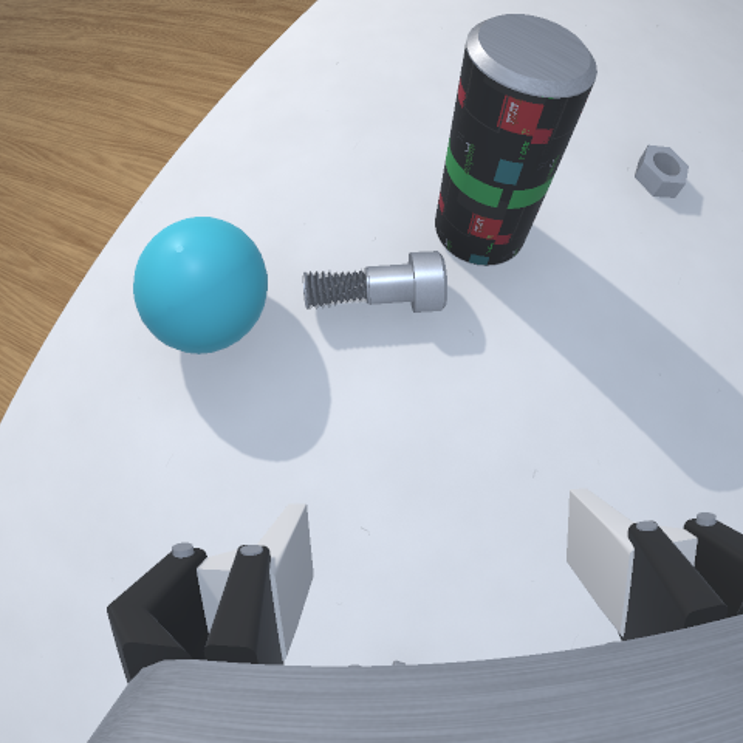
Question: Shift the hand to face the ball at (200, 285): how much over and up or down? In millimeters, please.
Answer: left: 95 mm; up: 73 mm

Question: Shift the hand to face the can at (508, 132): how much over and up or down? In millimeters, please.
Answer: right: 32 mm; up: 132 mm

Question: Shift the hand to face the bolt at (384, 284): how much over and up or down? In millimeters, please.
Answer: left: 17 mm; up: 76 mm

Question: Shift the hand to face the nut at (658, 180): how much over and up or down? In millimeters, please.
Answer: right: 158 mm; up: 152 mm

Question: Shift the hand to face the spot at (228, 124): how much over and up or down? In millimeters, please.
Answer: left: 125 mm; up: 193 mm

